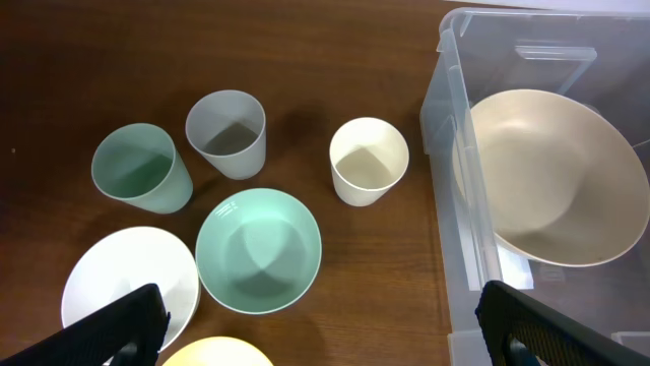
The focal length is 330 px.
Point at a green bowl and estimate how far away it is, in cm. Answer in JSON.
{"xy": [258, 242], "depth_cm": 36.3}
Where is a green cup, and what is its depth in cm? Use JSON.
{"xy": [140, 176], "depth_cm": 36.6}
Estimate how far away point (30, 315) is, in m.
0.329
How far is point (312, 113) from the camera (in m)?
0.432
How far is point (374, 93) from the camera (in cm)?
44.8
